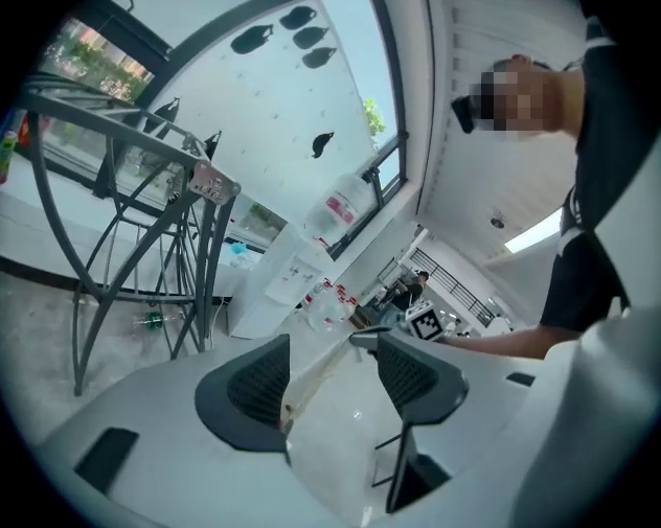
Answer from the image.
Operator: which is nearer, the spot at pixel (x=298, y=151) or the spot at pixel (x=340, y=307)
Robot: The spot at pixel (x=298, y=151).
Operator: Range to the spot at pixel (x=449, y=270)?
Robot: 660.7 centimetres.
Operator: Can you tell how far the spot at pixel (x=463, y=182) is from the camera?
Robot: 176.0 centimetres.
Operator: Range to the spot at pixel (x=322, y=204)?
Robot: 88.8 centimetres.
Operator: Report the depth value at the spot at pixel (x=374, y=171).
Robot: 91.0 centimetres.
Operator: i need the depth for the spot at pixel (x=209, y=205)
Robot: 24.2 centimetres.
